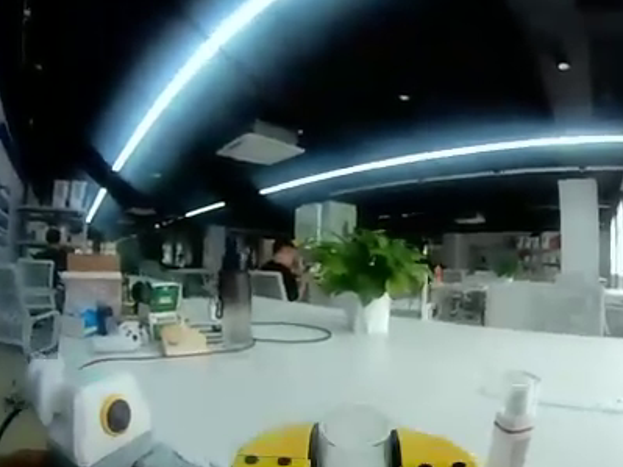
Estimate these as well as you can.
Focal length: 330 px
The camera sees the potted plant at pixel x=366, y=275 at a depth of 0.92 m.
distance from the spot at x=128, y=241 to the potted plant at pixel x=366, y=275 is roughly 5.71 m
The estimated depth of the spot at x=434, y=199 from the camera is 5.50 m.
Ranking the spot at x=217, y=53 and the spot at x=117, y=136 by depth, the farther comes out as the spot at x=117, y=136.
Of the spot at x=180, y=106 and the spot at x=398, y=17, nearest the camera position is the spot at x=398, y=17.
The camera's distance to the spot at x=128, y=241 comes out to 5.43 m.
